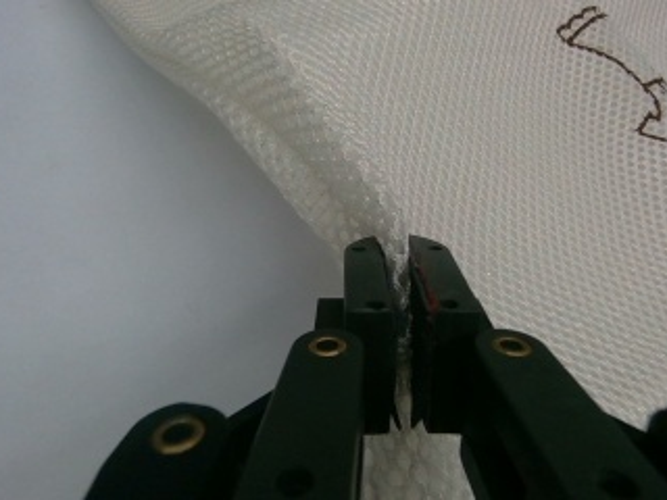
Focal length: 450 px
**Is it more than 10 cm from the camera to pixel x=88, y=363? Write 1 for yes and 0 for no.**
1

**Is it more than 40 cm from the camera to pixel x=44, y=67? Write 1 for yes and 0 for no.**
0

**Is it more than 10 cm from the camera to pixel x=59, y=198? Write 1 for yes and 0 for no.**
1

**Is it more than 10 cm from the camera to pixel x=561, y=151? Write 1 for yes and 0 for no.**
1

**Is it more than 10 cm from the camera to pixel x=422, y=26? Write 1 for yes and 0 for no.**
1

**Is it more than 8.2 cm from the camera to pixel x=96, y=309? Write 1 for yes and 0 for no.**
1

